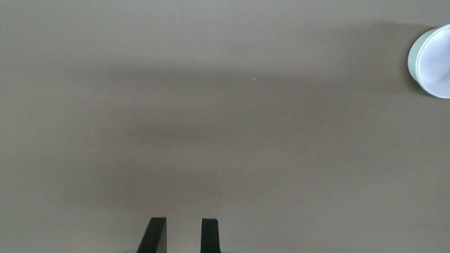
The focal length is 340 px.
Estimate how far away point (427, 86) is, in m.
0.57
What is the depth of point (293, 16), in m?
0.56
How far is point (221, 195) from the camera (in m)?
0.66
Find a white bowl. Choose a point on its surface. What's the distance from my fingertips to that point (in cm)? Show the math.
Where the fingertips would meet: at (183, 237), depth ≈ 16.4 cm
White bowl: at (432, 56), depth ≈ 56.0 cm
Ahead = object depth − fingertip depth = 56.0 − 16.4 = 39.6 cm
Right of the fingertips ≈ 38.7 cm
Down from the fingertips ≈ -14.8 cm
Total distance = √(ahead² + right² + down²) = √(39.6² + 38.7² + (-14.8)²) = 57.3 cm
